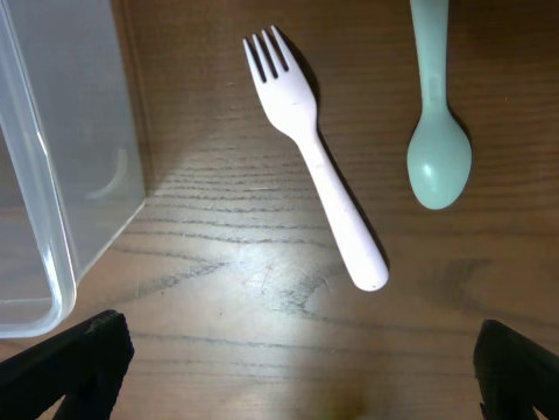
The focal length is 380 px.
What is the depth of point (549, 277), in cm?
23.0
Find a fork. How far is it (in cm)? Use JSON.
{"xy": [283, 89], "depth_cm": 18.5}
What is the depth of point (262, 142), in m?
0.206
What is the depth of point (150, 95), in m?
0.199
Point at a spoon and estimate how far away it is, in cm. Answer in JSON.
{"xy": [438, 155], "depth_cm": 19.6}
